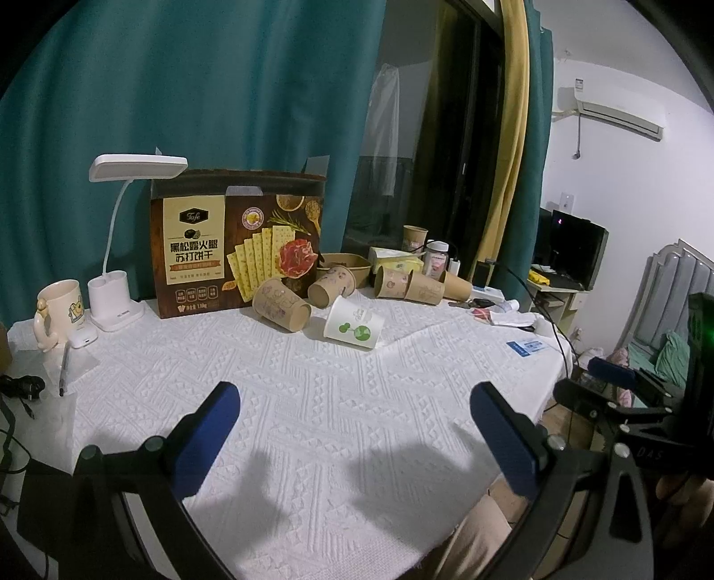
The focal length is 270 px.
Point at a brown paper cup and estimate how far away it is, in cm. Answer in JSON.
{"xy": [276, 303], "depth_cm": 44.0}
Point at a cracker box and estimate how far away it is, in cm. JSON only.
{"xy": [226, 230], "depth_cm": 42.9}
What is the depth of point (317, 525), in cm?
17.5
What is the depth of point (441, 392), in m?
0.36
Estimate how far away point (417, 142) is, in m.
1.26
